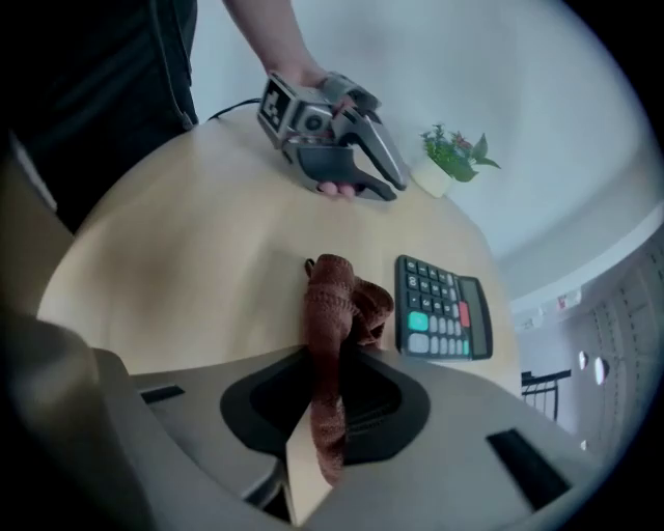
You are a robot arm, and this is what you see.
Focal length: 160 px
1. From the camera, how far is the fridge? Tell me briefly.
I can't answer that: there isn't a fridge in the photo.
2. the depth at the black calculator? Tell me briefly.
That's 150 mm.
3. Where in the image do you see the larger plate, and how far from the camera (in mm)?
I don't see the larger plate anywhere in the frame.
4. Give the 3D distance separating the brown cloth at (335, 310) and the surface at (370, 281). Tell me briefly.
Roughly 72 mm.
